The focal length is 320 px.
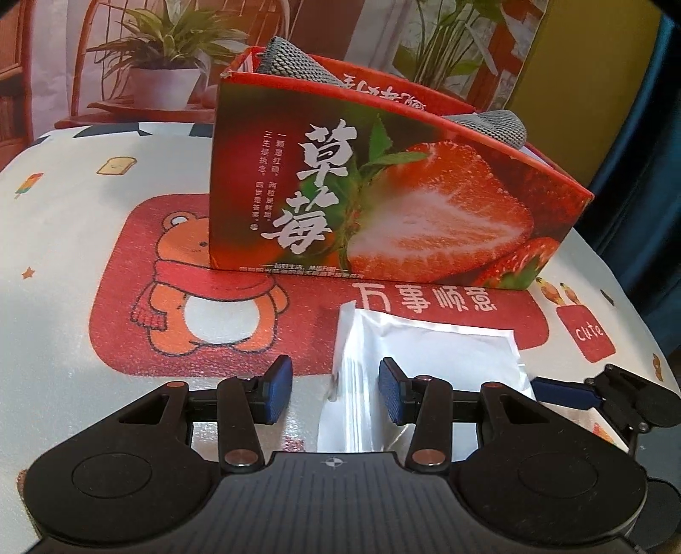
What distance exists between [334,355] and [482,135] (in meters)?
0.159

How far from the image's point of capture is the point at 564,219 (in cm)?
22.2

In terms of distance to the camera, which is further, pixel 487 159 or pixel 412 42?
pixel 412 42

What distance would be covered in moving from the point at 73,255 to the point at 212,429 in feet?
0.552

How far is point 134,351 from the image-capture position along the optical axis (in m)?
0.147

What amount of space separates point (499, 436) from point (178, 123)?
51.2 cm

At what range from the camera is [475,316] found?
0.804 feet

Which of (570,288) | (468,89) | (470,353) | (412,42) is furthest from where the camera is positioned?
(468,89)

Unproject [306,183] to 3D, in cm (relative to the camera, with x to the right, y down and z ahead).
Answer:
(-1.6, -5.7, 16.8)

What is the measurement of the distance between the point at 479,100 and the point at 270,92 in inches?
25.37

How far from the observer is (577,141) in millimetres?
530

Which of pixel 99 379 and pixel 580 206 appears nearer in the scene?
pixel 99 379

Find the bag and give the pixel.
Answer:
[430, 354]

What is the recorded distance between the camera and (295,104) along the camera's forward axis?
0.134m

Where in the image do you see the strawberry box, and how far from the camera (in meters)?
[383, 205], 0.187 meters

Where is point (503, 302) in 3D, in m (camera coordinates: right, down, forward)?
(0.158, 0.014, 0.269)

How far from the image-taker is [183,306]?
0.584 ft

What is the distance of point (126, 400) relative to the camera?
0.419ft

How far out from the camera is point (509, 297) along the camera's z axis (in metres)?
0.277
